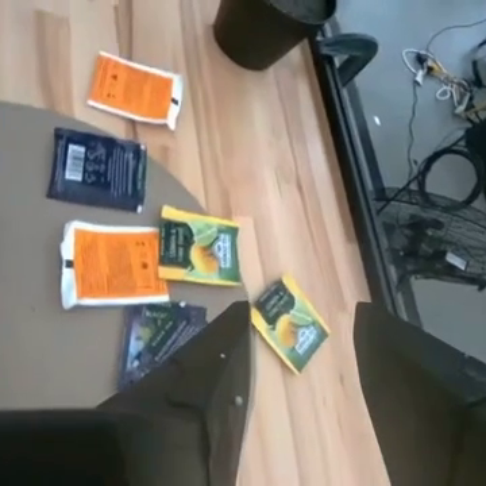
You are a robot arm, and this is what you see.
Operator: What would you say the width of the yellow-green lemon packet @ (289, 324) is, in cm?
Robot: around 7.3 centimeters
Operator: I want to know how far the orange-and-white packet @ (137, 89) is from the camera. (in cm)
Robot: around 40.9 centimeters
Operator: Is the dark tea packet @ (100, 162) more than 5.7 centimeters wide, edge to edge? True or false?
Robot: true
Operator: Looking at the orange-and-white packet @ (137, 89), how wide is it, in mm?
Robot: around 80 millimeters
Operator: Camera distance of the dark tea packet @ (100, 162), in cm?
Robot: around 36.4 centimeters
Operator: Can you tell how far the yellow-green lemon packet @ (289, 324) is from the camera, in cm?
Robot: around 40.8 centimeters
